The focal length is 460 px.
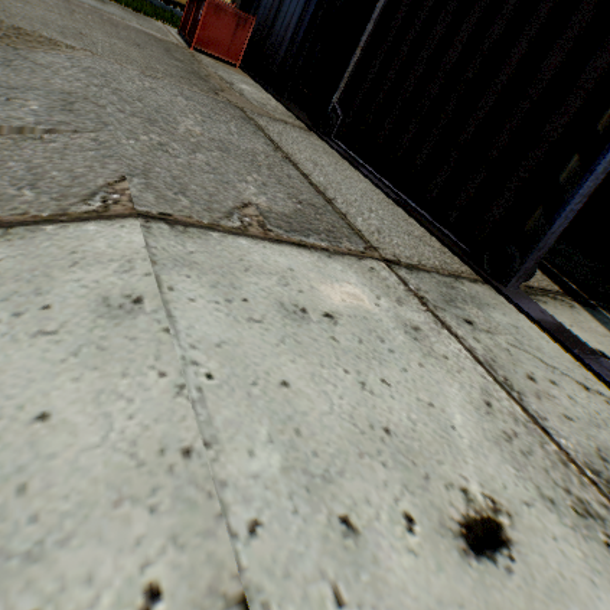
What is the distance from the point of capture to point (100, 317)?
2.20 m

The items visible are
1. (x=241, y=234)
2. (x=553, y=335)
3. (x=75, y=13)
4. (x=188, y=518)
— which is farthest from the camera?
(x=75, y=13)

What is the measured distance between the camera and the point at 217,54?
10.0 meters

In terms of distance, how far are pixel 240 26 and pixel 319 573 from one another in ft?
36.3

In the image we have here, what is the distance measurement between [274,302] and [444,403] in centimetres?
115

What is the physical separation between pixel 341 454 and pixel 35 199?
2.44 m

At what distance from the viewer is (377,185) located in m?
6.50

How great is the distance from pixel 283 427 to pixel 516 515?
3.87ft

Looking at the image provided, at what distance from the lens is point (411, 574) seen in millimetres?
1786

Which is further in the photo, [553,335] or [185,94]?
[185,94]

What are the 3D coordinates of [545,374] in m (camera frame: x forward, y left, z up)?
(3.76, -1.88, -0.51)

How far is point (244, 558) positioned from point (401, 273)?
3.03 meters

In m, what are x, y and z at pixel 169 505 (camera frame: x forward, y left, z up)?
(1.62, 0.45, -0.65)

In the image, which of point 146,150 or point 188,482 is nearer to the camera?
point 188,482

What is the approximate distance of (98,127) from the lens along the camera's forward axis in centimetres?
388

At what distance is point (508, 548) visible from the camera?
2.10 metres

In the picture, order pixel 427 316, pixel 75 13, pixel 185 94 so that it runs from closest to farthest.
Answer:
pixel 427 316 → pixel 185 94 → pixel 75 13

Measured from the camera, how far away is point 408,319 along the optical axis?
3.46 meters

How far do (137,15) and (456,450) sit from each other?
41.7 ft

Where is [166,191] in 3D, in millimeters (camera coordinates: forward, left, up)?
(3399, 1056, 877)

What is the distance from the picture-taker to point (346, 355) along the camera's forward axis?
2715mm

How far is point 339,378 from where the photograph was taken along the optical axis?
2511mm

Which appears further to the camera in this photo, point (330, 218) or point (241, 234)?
point (330, 218)
